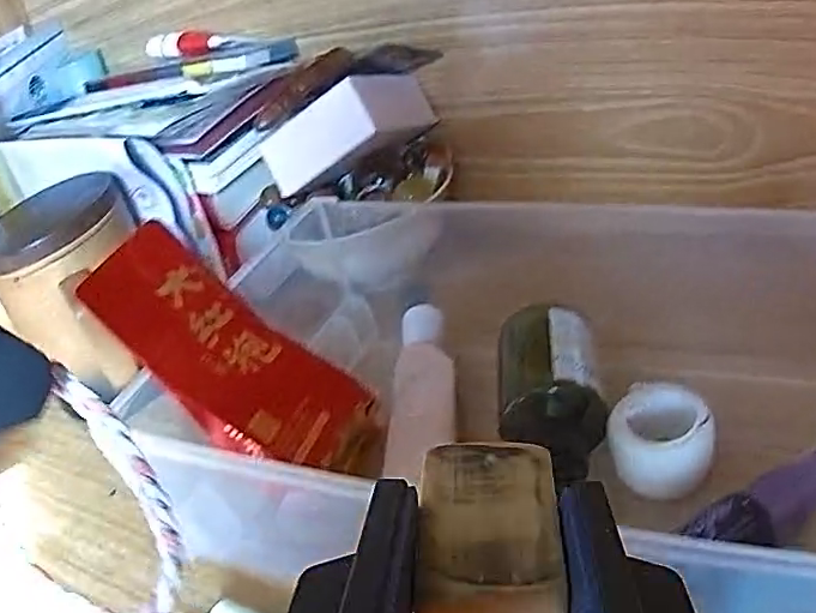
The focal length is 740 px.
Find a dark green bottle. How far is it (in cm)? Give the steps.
Pixel: (551, 385)
Opposite edges: (499, 396), (603, 396)
Size in pixels = 603 - 499 = 104 px
Physical size: about 3.8 cm
Depth = focal length * physical size / size in pixels = 740 * 3.8 / 104 = 27.0 cm
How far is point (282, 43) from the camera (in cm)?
41.6
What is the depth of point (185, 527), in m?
0.270
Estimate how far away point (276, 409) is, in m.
0.276
